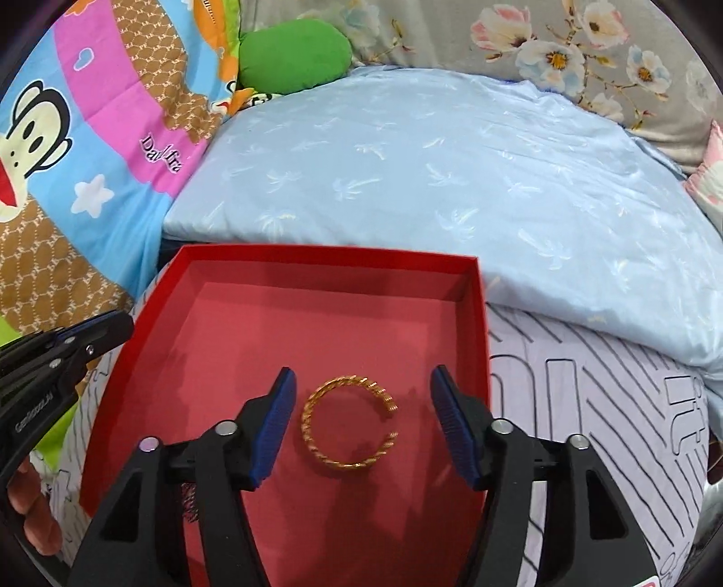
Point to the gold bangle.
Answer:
(349, 422)

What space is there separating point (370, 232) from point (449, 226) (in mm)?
63

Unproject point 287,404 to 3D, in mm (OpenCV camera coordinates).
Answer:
(-28, 38, 99)

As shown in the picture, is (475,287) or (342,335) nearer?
(475,287)

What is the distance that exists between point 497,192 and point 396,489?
0.854 feet

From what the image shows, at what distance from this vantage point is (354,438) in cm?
15.4

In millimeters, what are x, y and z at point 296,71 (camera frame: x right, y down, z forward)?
(-176, -616, 537)

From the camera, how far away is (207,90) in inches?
14.55

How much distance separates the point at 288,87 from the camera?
0.559 m

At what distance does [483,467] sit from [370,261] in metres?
0.148

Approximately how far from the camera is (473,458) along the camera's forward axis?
0.213 ft

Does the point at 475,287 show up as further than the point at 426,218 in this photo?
No

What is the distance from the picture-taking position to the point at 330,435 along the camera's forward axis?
156 millimetres

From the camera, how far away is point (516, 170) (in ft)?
0.849

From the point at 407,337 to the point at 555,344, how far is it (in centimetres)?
11.6

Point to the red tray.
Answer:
(479,343)

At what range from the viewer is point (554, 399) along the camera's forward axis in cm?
15.1

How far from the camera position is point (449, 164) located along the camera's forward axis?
26.4cm

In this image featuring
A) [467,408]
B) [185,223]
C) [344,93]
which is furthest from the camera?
[344,93]
